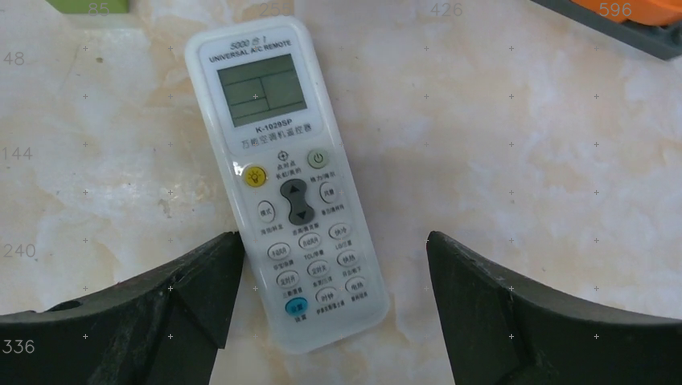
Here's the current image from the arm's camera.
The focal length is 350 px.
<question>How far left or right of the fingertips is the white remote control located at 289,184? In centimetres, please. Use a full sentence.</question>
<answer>The lateral move that lines the hand up with the white remote control located at 289,184 is 1.6 centimeters to the left.</answer>
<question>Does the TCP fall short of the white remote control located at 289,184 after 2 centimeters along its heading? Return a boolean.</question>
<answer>false</answer>
